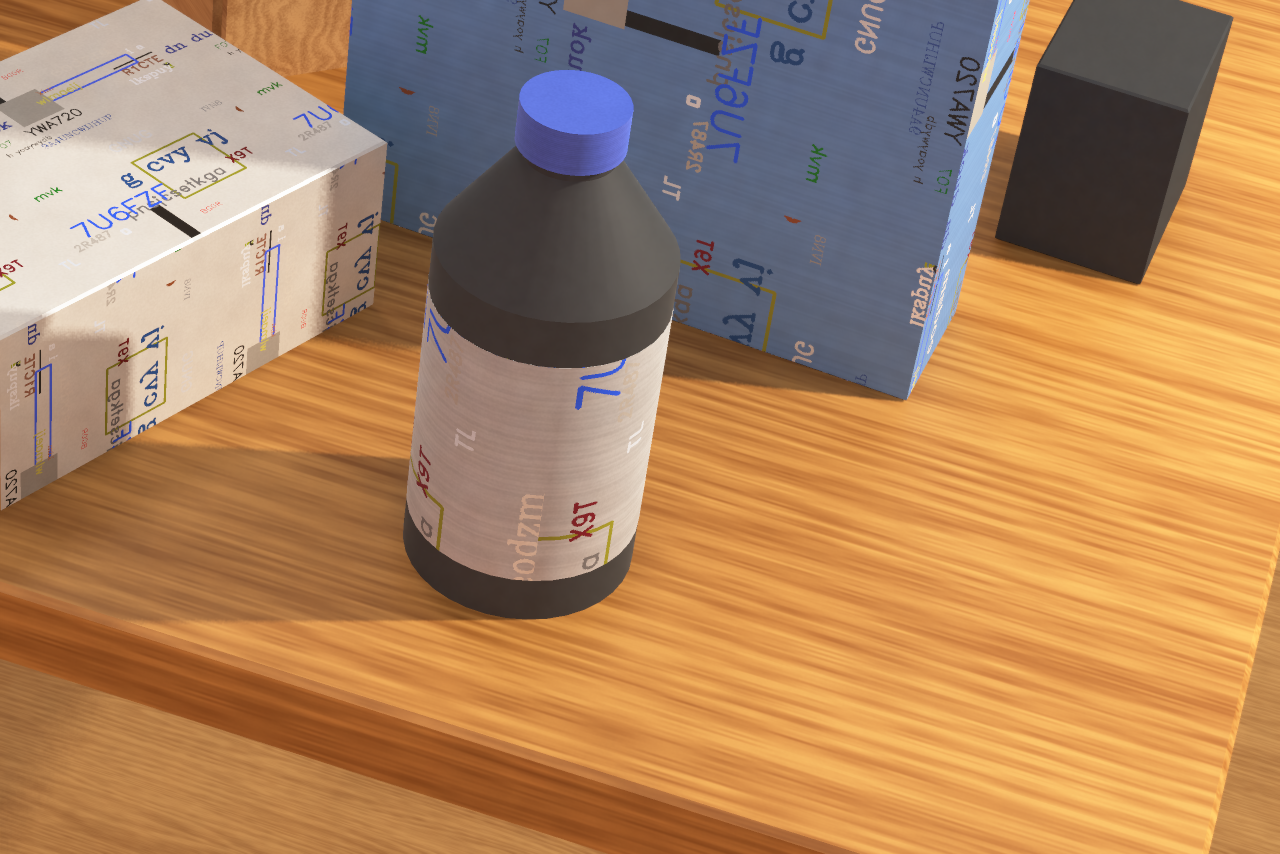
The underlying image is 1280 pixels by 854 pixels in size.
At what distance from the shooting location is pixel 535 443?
844 mm

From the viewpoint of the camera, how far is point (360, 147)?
0.944 metres

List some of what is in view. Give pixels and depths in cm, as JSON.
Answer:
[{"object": "bottle", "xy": [541, 363], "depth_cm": 82.7}]

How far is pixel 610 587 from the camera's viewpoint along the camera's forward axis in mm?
896

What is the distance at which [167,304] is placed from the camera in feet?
2.966

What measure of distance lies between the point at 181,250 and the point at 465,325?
0.111m

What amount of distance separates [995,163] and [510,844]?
0.970 m

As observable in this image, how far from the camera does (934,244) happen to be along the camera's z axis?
0.946 meters

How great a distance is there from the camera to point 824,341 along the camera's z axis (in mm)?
983

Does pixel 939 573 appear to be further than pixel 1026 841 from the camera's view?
Yes

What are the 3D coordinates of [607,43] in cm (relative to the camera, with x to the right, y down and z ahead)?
(-1.0, -11.7, 95.0)

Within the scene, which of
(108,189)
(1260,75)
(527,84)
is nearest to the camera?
(527,84)

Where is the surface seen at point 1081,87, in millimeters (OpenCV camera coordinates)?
(144, -110, 1014)

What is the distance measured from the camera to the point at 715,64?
0.939 meters

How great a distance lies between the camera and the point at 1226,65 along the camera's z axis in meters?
1.166

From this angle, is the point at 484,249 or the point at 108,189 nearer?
the point at 484,249

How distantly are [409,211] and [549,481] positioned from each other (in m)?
0.191

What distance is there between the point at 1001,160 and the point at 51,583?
1.290ft
